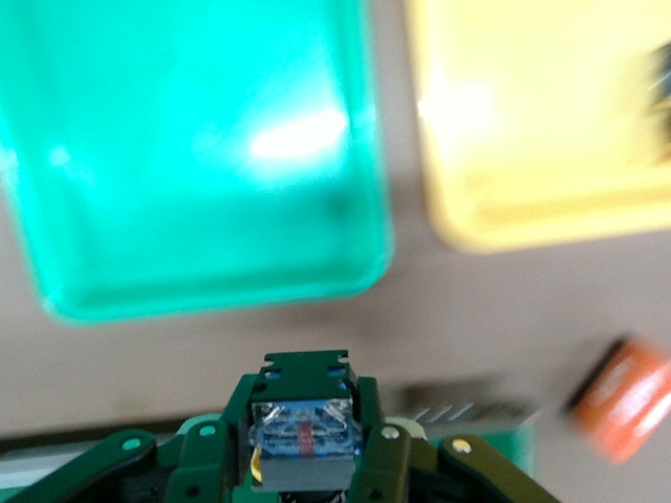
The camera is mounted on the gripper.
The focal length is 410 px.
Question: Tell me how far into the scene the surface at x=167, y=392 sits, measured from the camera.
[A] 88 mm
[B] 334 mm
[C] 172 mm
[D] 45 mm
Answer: B

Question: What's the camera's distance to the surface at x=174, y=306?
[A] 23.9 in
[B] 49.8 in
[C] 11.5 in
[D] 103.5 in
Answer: C

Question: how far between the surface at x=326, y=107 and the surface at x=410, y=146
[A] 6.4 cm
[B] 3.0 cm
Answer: A

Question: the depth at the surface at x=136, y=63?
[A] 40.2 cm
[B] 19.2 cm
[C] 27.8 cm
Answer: C

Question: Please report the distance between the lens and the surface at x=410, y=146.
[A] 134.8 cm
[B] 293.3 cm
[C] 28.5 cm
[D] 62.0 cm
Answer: C

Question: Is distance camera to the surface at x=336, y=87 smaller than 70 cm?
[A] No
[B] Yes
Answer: B

